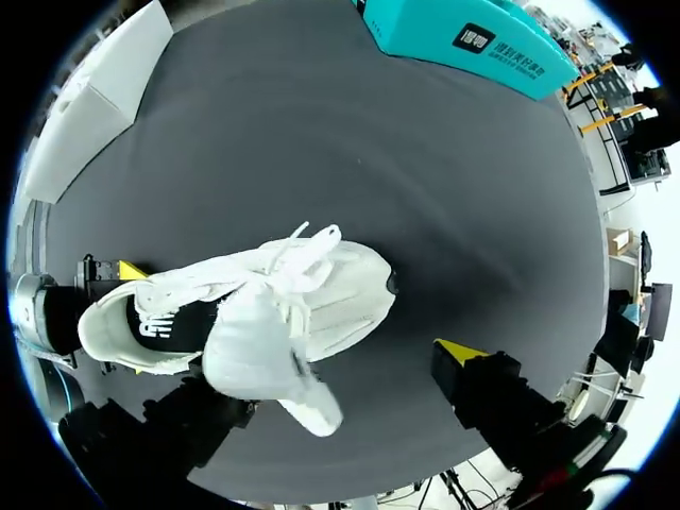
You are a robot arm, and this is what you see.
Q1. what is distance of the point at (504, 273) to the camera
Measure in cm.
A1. 24.4 centimeters or so.

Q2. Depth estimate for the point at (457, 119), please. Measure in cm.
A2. Approximately 23.2 centimeters.

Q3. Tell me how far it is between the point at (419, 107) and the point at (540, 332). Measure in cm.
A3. That's roughly 38.5 centimeters.

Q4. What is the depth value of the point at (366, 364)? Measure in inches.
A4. Roughly 8.5 inches.

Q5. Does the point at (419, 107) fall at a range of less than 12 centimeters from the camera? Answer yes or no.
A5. No

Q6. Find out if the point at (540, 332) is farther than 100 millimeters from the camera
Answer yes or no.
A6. Yes

